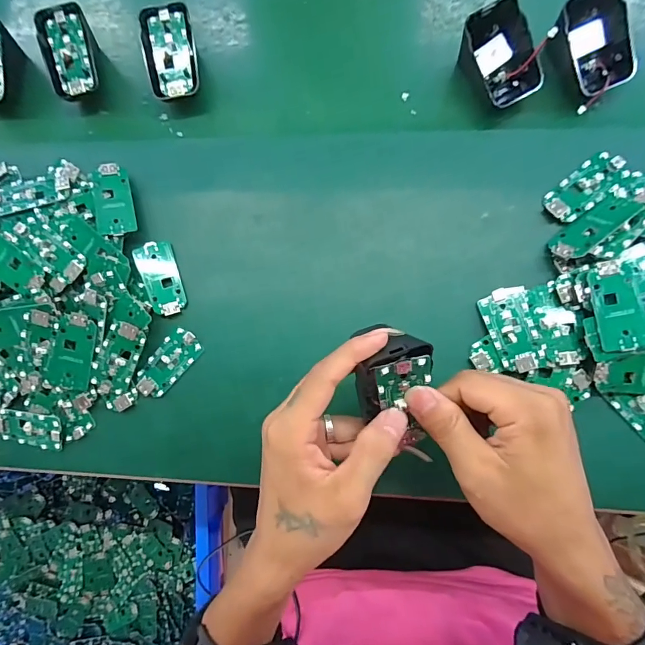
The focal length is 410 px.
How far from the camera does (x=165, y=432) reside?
33.4cm

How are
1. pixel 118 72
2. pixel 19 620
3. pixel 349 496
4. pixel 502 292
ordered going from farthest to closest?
pixel 19 620
pixel 118 72
pixel 502 292
pixel 349 496

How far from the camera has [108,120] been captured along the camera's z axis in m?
0.39

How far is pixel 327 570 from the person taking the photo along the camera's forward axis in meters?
0.39

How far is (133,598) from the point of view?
0.61 meters

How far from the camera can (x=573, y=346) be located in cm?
31.7

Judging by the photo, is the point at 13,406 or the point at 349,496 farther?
the point at 13,406

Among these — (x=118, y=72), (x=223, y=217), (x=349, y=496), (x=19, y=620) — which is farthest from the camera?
(x=19, y=620)

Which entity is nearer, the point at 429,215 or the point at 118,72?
the point at 429,215

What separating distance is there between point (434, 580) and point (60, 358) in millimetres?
401

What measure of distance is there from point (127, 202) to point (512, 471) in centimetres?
35.2

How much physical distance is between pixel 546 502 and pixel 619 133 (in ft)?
1.01

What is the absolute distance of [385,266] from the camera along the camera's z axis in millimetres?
356

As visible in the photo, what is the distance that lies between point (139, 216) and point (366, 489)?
0.960 ft

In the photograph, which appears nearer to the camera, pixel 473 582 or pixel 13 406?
pixel 13 406

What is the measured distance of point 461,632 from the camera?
0.34 m

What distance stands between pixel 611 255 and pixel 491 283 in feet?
0.26

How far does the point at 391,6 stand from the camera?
25.21 inches

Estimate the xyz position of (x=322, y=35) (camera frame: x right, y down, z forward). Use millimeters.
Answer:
(-4, -436, 688)

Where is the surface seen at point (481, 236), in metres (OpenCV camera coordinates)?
(0.127, -0.066, 0.348)

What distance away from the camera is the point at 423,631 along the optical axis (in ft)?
1.10

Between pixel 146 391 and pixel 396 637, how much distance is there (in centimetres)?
30.4

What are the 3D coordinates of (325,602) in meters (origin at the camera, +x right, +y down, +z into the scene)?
(0.002, 0.269, 0.366)
